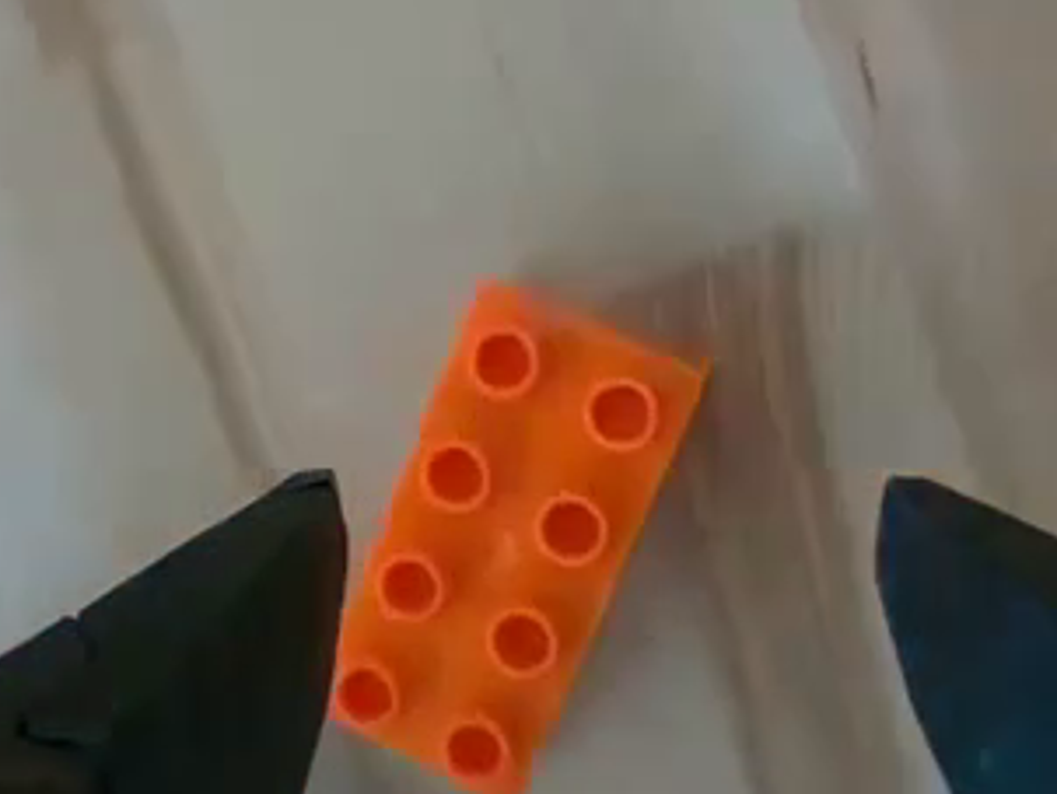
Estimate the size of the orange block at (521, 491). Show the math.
Real size ≈ 6.2 cm
Edges: (405, 754), (597, 323)
Size in the image = √((597 - 405)² + (754 - 323)²) = 472 px
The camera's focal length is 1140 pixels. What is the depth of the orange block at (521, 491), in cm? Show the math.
Depth = focal length × real size / size in the image = 1140 × 6.2 / 472 = 15.0 cm
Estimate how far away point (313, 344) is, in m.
0.171
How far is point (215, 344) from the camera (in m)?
0.175
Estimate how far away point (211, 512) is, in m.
0.177
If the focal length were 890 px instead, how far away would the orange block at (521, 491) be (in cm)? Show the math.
Depth = focal length × real size / size in the image = 890 × 6.2 / 472 = 11.7 cm
